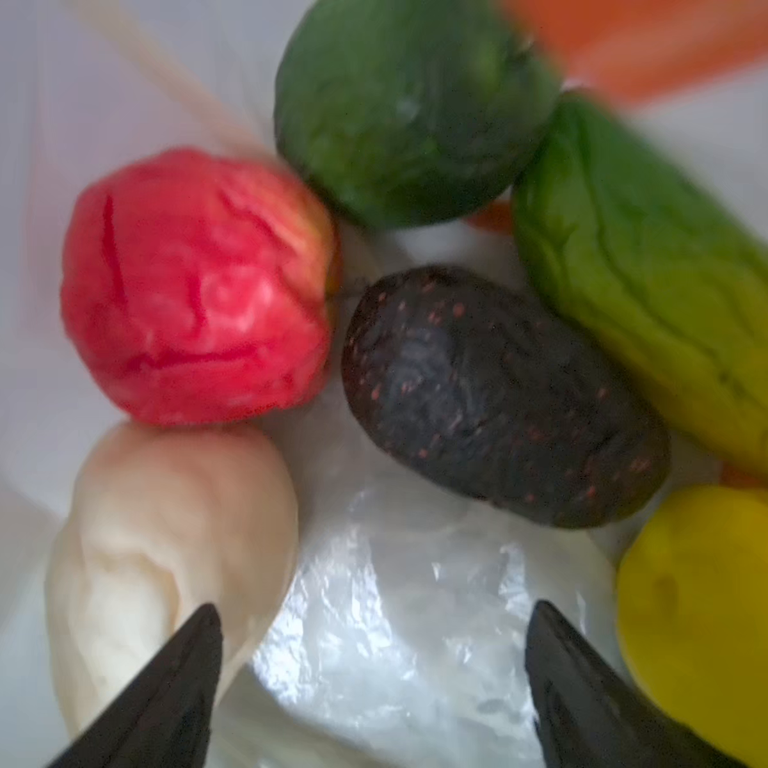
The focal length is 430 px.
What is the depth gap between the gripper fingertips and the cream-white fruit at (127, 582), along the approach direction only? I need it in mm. 5 mm.
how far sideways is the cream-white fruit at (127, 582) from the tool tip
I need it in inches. 2.1 in left.
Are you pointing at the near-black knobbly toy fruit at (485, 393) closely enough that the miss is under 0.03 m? No.
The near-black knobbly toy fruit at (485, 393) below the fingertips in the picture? No.
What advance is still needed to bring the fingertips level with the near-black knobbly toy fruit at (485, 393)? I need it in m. 0.023 m.
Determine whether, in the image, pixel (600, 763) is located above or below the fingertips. Below.
